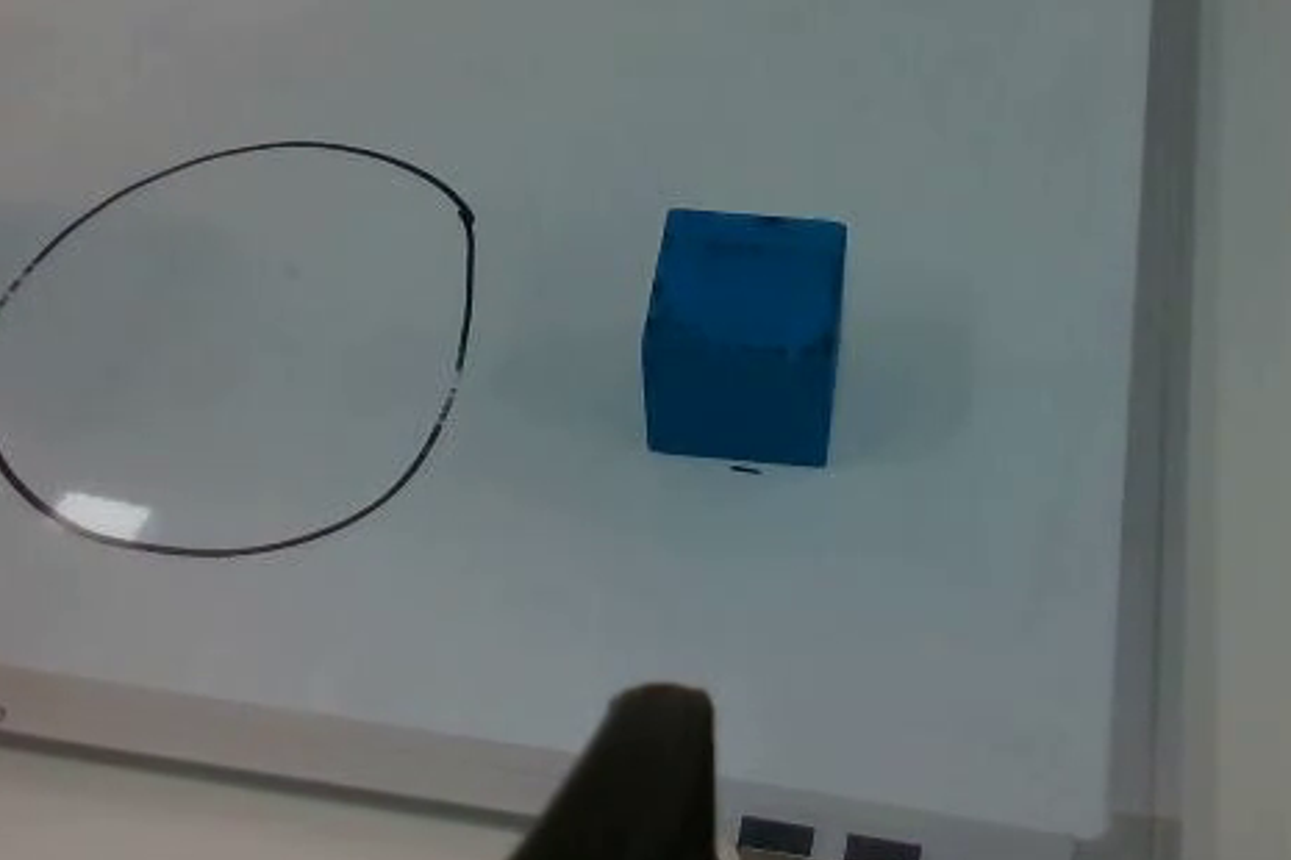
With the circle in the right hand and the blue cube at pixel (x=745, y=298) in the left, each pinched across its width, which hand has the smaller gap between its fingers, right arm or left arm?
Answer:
Left arm.
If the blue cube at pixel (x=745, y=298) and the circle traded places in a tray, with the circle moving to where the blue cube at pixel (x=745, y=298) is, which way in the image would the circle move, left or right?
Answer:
Right.
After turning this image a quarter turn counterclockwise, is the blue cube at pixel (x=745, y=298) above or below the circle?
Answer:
Above.
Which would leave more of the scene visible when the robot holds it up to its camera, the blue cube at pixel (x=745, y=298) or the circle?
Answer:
The blue cube.
